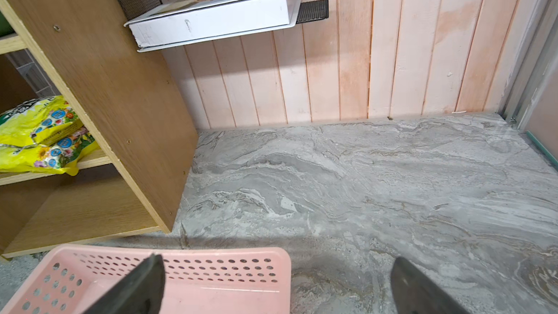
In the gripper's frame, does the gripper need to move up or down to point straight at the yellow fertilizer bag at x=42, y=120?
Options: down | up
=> down
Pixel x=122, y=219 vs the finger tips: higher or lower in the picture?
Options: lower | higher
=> higher
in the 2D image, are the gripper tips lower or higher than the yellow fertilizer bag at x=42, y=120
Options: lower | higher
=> lower
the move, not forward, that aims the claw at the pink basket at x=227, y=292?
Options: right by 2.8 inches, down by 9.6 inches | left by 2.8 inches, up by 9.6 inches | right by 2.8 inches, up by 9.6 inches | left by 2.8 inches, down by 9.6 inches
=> left by 2.8 inches, down by 9.6 inches
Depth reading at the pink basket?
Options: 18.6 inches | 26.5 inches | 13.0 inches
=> 13.0 inches
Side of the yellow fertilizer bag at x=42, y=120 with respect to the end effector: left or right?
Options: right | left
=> left
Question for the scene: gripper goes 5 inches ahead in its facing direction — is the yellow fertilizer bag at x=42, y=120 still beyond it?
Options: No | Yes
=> Yes
